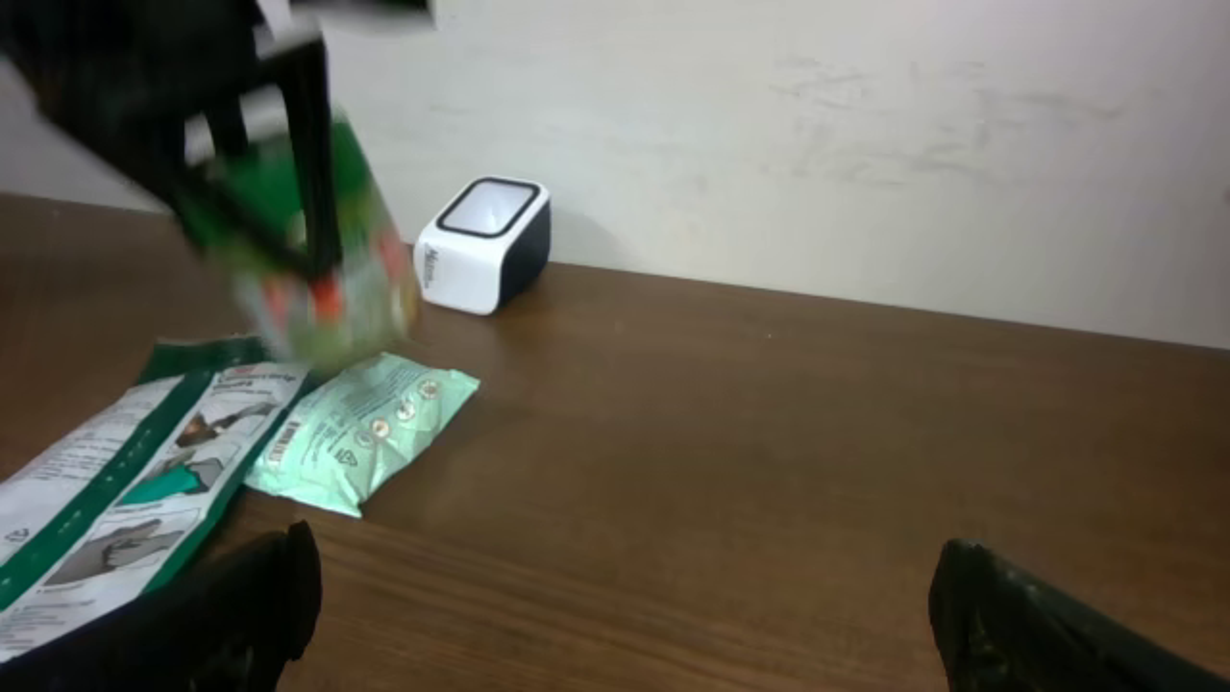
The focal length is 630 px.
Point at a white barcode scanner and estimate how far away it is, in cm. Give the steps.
Position in the image: (485, 241)
Edges: (432, 300), (544, 189)
Size in pixels = √((544 − 432)² + (300 − 189)²) = 158 px
True size ≈ 14.3 cm
Distance from the camera = focal length × true size ÷ size in pixels = 630 × 14.3 ÷ 158 = 57.0 cm
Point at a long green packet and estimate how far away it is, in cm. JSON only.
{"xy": [360, 425], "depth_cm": 33.9}
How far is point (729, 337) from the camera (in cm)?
52.8
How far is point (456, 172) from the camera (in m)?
0.641
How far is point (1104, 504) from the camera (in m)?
0.366
